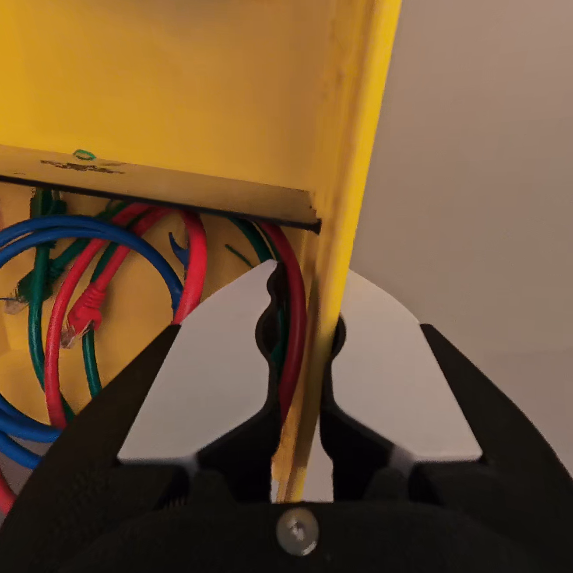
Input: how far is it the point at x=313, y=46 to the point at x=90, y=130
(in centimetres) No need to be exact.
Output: 12 centimetres
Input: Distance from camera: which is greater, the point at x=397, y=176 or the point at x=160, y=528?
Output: the point at x=397, y=176
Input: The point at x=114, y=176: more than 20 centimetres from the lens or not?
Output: nope
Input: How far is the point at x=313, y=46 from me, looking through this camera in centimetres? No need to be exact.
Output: 15 centimetres
